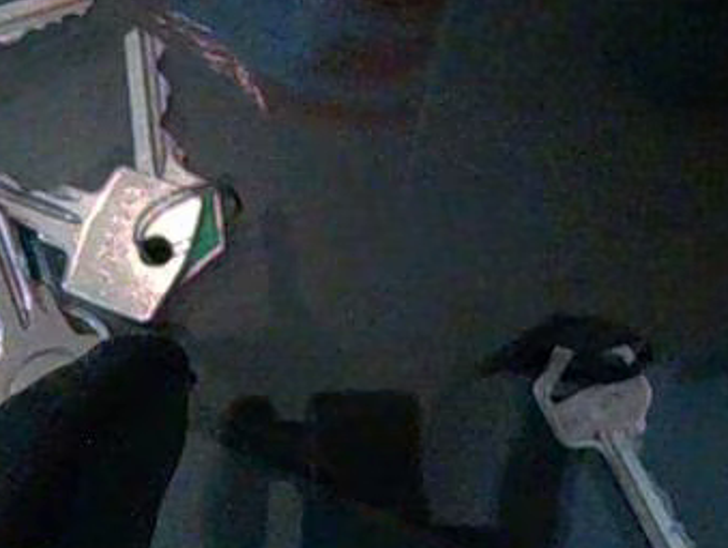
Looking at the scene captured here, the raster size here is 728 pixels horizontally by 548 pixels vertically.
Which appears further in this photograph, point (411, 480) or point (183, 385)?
point (411, 480)

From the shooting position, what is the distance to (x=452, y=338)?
160 mm

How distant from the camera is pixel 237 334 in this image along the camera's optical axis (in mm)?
162

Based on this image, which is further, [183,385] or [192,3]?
[192,3]

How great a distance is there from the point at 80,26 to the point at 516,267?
0.310ft

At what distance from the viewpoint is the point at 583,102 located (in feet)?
0.55

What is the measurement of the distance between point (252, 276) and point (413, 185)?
1.38 inches

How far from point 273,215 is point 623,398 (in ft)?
0.24

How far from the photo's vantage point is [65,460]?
2.79 inches

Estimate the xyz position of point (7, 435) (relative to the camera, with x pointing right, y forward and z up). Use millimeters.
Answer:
(-29, 73, -13)

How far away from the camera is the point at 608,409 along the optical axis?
15.8cm

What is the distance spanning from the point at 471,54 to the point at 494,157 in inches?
0.83

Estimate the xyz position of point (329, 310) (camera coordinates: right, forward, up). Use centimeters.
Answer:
(-0.6, 16.2, -0.7)

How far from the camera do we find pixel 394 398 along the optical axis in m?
0.16

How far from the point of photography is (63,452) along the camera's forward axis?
7.1 centimetres

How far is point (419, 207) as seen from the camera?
0.17m

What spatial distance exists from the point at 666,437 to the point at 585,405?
0.054 ft

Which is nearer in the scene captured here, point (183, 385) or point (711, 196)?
point (183, 385)

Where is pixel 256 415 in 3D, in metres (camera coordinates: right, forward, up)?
(-0.020, 0.159, -0.026)

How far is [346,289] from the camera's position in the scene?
0.534 feet

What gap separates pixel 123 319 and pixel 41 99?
4.4cm
